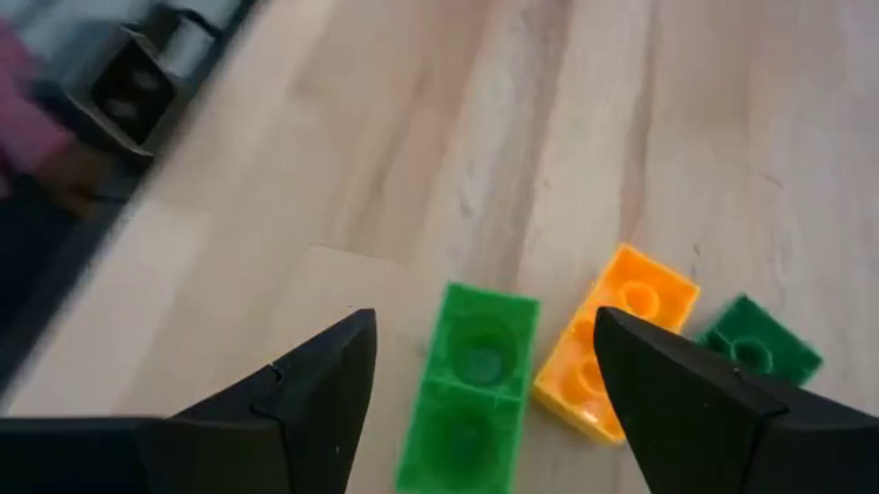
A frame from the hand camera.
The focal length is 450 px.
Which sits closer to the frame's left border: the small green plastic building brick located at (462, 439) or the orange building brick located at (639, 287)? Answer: the small green plastic building brick
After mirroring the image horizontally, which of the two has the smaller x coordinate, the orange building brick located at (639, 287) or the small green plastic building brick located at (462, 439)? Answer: the orange building brick
